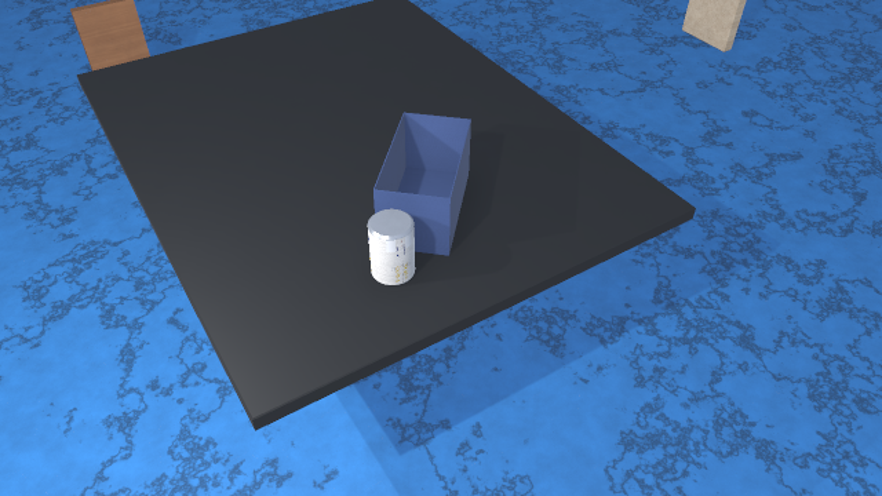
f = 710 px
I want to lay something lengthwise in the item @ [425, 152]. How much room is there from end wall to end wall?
0.234 meters.

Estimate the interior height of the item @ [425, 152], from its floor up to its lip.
0.125 meters.

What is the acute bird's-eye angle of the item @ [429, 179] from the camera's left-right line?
80°.

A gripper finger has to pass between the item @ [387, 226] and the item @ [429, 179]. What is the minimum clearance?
0.018 meters.

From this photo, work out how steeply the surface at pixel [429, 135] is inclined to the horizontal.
90°.

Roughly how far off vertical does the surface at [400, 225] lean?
89°.

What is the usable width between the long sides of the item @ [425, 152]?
0.124 meters.

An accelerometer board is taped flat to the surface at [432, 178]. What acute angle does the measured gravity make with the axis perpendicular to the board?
0°.

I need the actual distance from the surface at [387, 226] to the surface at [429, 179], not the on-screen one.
0.290 meters.

